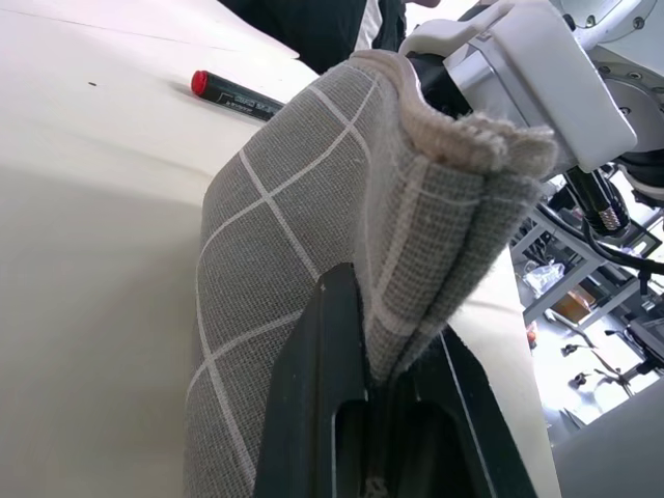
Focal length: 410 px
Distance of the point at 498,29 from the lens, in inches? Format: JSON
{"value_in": 4.2}

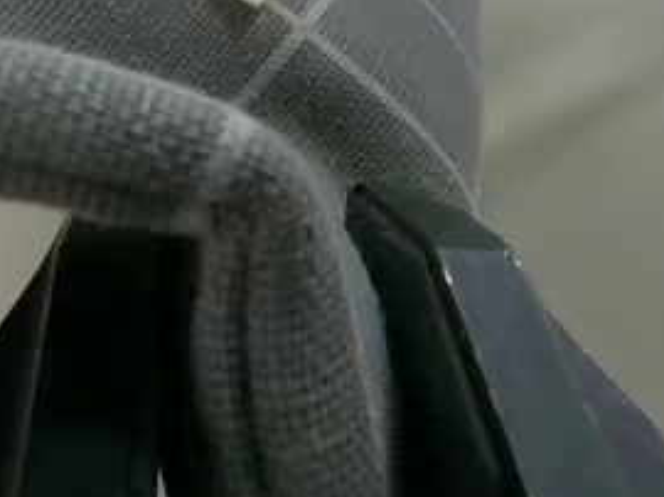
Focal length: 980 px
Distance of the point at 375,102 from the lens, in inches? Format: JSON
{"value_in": 4.2}

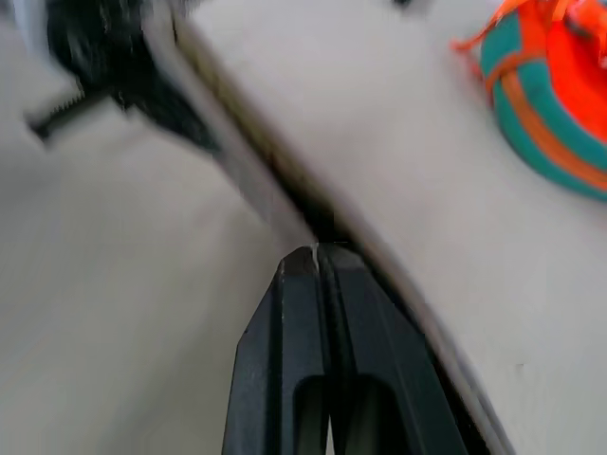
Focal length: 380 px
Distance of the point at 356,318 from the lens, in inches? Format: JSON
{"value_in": 2.5}

